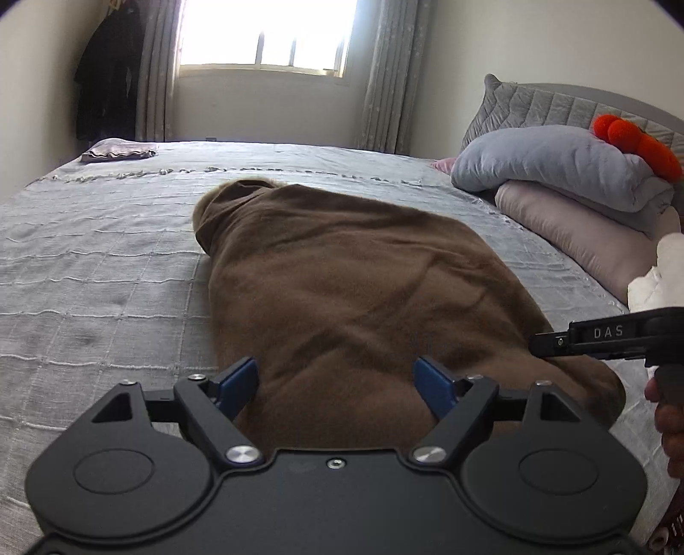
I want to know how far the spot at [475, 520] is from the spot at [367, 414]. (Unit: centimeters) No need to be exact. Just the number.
9
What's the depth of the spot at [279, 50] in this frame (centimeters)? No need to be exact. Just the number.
196
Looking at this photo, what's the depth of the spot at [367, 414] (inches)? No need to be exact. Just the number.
5
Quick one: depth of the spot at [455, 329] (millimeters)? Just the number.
185
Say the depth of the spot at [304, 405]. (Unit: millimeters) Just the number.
134
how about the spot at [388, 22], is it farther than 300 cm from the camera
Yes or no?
no
